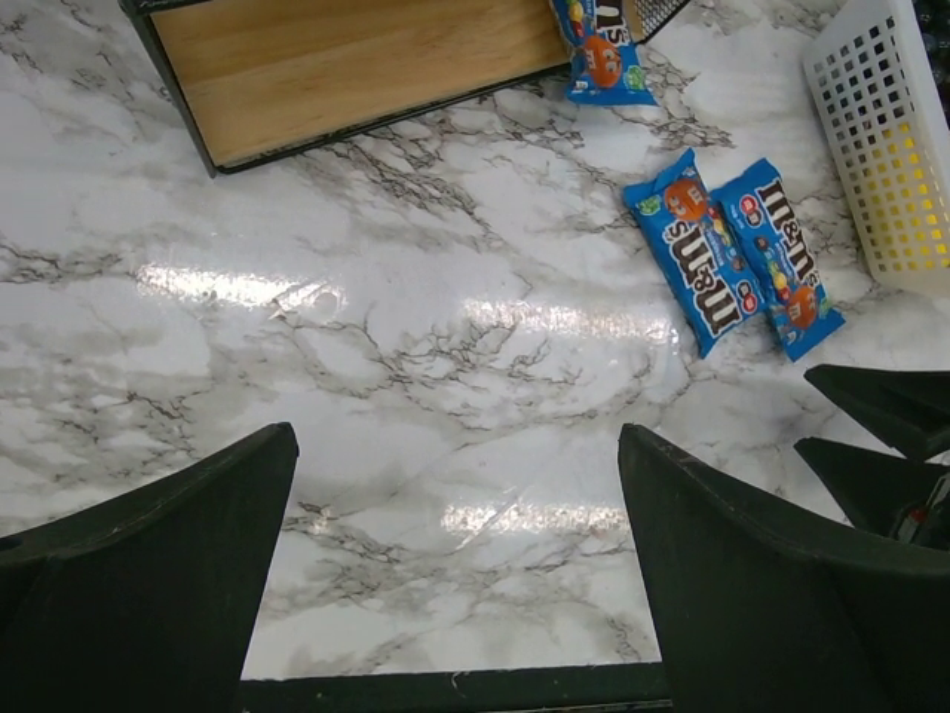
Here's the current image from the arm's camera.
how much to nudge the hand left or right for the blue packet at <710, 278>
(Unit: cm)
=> My estimate is 16.5 centimetres to the right.
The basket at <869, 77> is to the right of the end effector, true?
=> yes
